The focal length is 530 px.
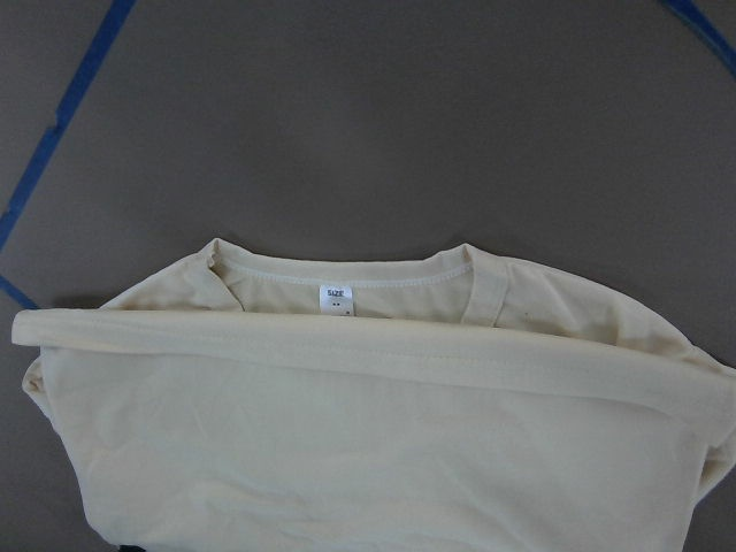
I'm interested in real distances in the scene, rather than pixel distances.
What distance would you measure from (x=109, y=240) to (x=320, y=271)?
13.9 cm

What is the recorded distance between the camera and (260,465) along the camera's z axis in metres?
0.372

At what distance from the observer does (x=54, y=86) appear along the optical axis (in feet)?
0.999

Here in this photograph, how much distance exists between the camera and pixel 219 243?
1.055ft

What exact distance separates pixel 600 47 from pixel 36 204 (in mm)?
337

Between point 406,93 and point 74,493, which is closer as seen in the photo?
point 406,93

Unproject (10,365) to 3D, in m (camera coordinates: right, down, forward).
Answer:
(-0.269, 0.068, 0.398)

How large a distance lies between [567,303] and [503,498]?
0.137 m

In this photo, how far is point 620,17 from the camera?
0.235 metres

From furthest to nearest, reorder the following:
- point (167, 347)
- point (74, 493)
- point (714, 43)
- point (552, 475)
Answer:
point (74, 493), point (167, 347), point (552, 475), point (714, 43)

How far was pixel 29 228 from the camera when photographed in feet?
1.136

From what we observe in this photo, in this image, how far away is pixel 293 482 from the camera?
1.215 feet

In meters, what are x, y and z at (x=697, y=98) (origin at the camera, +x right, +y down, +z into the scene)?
(0.149, -0.080, 0.241)

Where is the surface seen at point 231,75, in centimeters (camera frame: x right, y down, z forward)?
(-7.3, -10.5, 28.1)

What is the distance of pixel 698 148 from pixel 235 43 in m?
0.233

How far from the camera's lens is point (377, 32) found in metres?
0.259

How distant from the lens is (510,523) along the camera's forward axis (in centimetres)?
34.3

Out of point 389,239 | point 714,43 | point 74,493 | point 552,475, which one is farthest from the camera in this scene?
point 74,493

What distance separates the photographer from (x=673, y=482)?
0.987 feet

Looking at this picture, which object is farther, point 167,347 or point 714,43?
point 167,347

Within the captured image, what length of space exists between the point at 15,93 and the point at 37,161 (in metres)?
0.040

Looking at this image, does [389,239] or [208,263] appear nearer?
[389,239]

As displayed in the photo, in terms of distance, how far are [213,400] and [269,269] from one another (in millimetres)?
108
